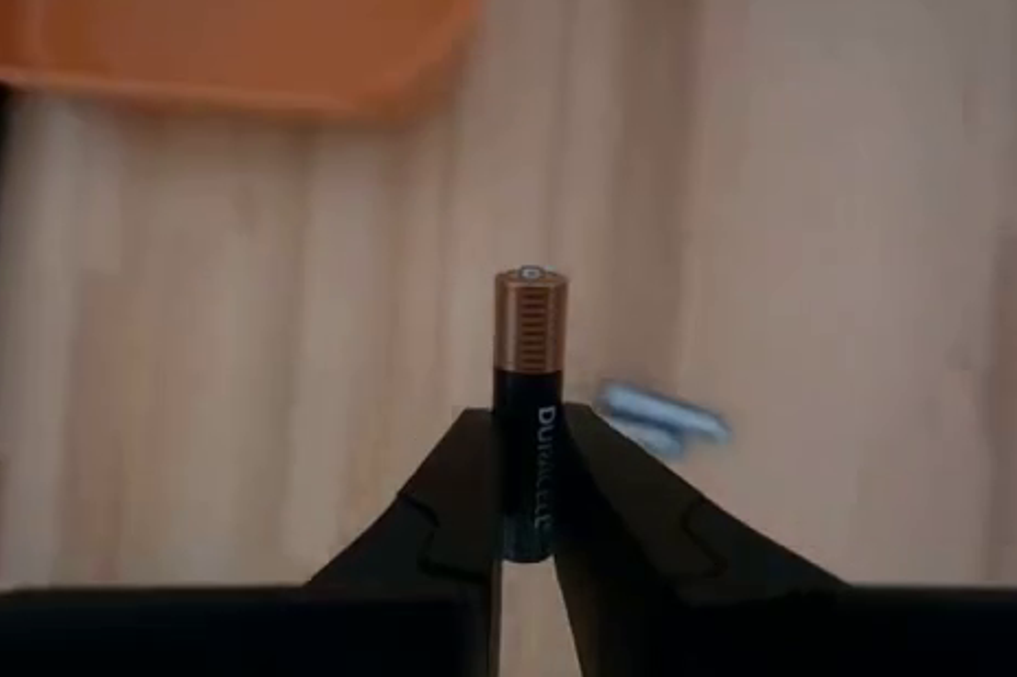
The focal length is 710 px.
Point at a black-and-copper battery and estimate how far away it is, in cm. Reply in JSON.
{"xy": [531, 288], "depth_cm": 9.5}
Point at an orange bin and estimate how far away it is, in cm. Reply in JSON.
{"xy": [248, 12], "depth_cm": 27.3}
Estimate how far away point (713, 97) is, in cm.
25.9
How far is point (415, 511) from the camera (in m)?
0.07
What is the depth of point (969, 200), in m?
0.25
